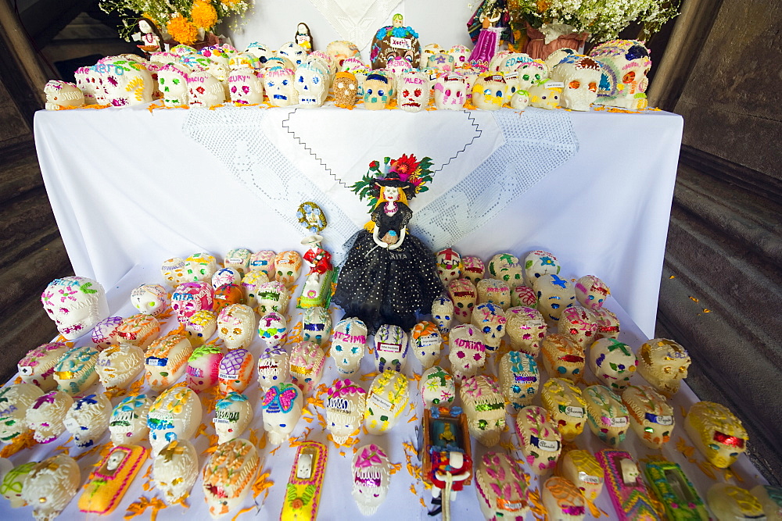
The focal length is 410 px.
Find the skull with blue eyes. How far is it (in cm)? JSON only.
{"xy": [349, 344], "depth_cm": 67.1}
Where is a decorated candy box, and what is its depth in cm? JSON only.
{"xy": [112, 479], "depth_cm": 52.3}
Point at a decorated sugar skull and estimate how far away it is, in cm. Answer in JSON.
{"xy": [483, 408], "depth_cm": 57.4}
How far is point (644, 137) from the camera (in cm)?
74.3
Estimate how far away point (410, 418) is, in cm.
61.8
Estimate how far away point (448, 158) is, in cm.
76.9
